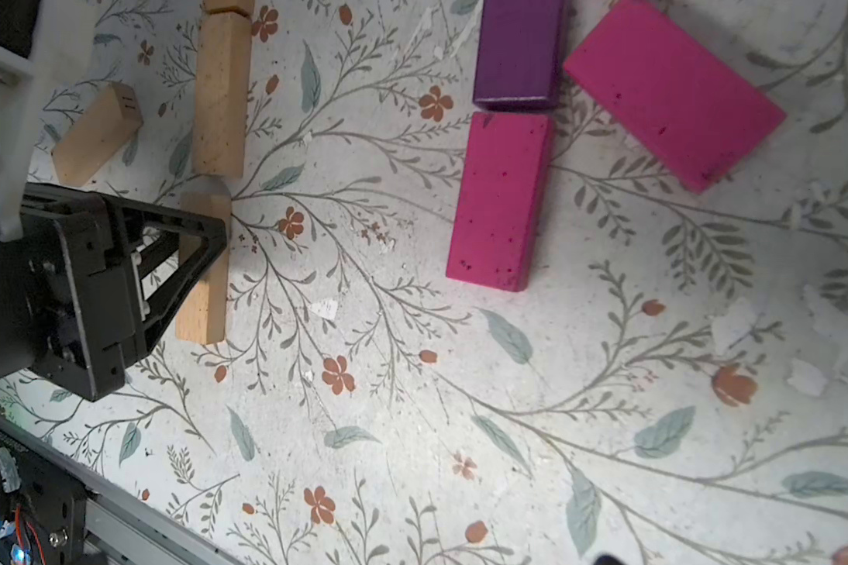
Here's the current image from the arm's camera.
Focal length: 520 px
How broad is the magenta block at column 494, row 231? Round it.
Probably around 1 inch.

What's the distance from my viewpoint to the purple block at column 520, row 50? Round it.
Depth: 7 inches.

